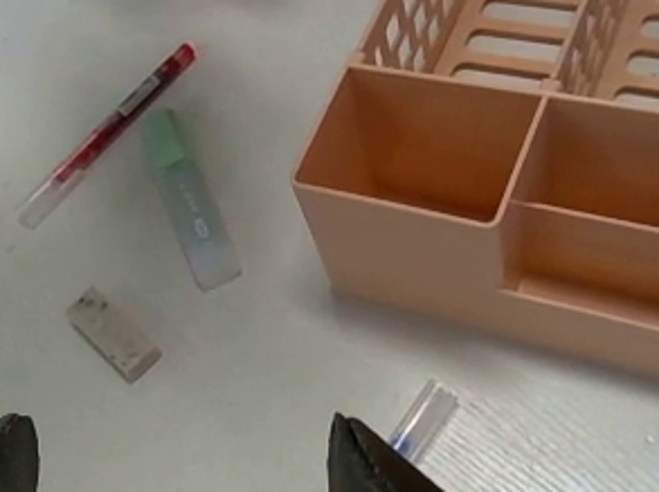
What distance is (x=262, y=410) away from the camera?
15.66 inches

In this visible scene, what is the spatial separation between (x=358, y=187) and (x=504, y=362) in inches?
4.17

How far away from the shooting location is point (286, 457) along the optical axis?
38.3 cm

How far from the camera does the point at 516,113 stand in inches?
14.29

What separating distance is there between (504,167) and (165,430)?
0.191m

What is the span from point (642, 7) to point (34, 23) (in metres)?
0.366

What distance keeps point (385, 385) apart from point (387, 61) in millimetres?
146

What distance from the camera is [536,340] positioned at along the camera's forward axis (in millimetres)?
386

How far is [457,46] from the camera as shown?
485mm

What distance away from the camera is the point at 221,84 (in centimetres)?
51.5

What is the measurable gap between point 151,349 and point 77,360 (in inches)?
1.76

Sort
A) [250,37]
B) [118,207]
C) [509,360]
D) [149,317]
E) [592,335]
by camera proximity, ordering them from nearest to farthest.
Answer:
1. [592,335]
2. [509,360]
3. [149,317]
4. [118,207]
5. [250,37]

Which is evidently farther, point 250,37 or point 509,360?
point 250,37

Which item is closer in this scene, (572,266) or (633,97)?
(572,266)

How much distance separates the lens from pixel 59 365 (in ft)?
1.417

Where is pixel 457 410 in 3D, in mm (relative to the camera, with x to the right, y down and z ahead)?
(54, 70, 381)

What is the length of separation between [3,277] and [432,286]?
0.240 meters

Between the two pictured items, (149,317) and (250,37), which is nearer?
(149,317)

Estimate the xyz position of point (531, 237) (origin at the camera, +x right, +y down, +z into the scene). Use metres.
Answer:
(0.081, -0.003, 0.370)

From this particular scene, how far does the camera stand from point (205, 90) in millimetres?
514

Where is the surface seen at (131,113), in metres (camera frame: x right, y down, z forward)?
(-0.115, -0.077, 0.512)

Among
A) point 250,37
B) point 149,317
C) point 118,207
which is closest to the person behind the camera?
point 149,317

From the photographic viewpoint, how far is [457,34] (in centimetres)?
48.8
